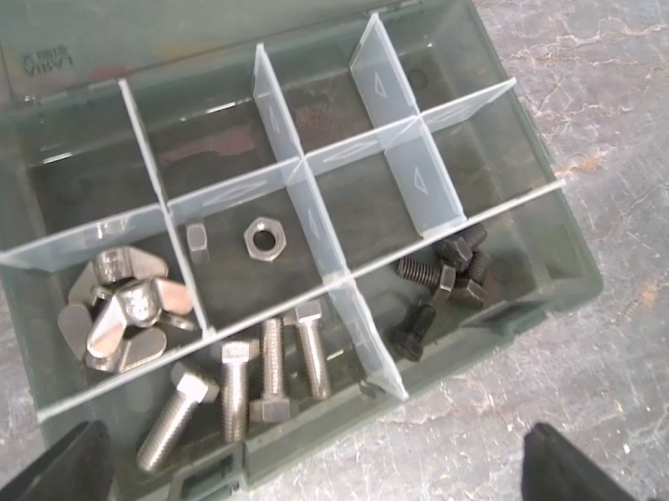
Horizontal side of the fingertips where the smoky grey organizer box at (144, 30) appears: left
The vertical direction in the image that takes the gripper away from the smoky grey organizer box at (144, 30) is down.
